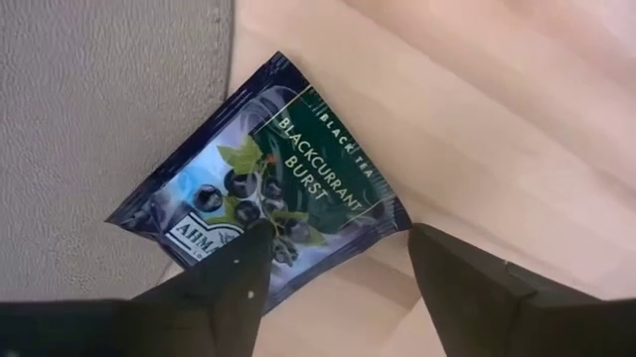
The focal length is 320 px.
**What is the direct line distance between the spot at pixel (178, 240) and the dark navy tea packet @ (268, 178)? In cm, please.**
3.7 centimetres

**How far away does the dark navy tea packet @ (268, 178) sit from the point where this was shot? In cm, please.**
10.0 centimetres

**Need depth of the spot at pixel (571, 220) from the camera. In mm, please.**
102 millimetres

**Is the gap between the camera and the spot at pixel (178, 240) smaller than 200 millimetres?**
yep

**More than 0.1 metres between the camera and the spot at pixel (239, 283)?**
nope

